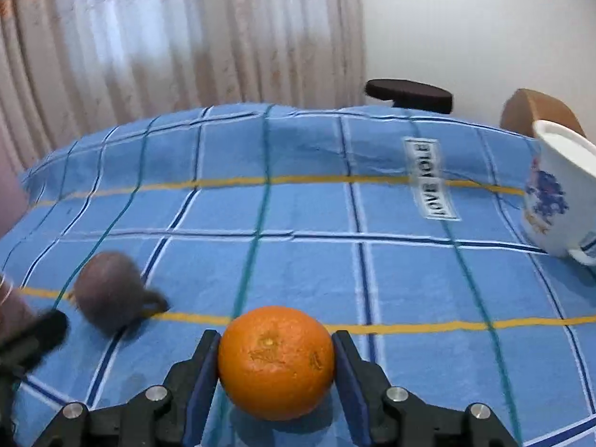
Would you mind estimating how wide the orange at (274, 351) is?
About 4.2 centimeters.

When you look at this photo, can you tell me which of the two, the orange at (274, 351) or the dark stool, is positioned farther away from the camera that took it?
The dark stool.

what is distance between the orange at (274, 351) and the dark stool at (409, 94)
About 192.1 centimeters.

